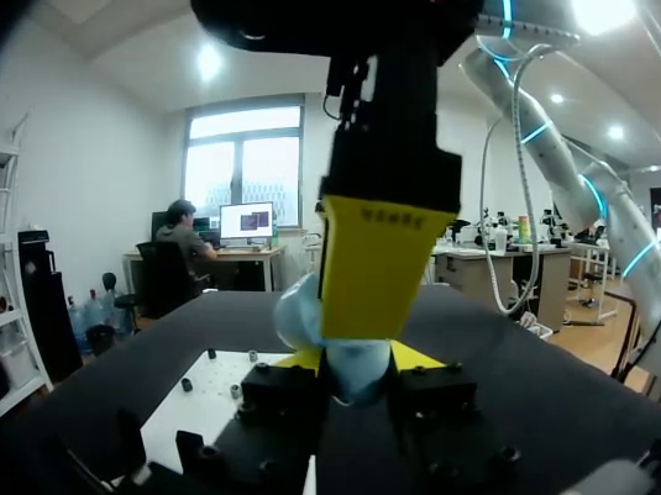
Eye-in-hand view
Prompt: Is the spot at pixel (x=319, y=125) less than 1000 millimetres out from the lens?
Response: No.

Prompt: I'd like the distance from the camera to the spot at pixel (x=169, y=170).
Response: ~279.8 centimetres.

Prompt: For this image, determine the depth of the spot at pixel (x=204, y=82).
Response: ~208.1 centimetres.

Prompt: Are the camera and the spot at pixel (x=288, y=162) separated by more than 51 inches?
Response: Yes.

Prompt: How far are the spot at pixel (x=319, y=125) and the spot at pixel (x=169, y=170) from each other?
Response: ~199.8 centimetres.

